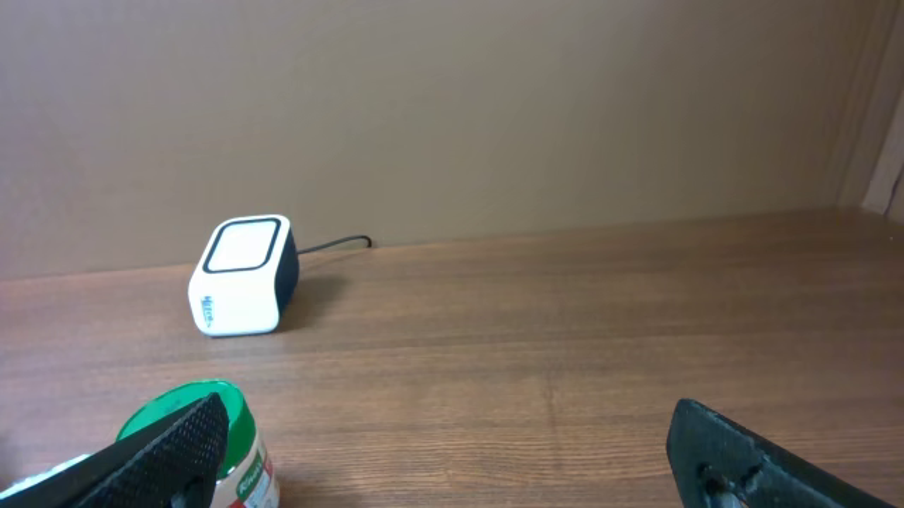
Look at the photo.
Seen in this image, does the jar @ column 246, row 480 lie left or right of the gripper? left
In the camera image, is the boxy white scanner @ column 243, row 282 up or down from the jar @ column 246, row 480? up
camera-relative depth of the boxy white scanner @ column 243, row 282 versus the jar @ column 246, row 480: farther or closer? farther
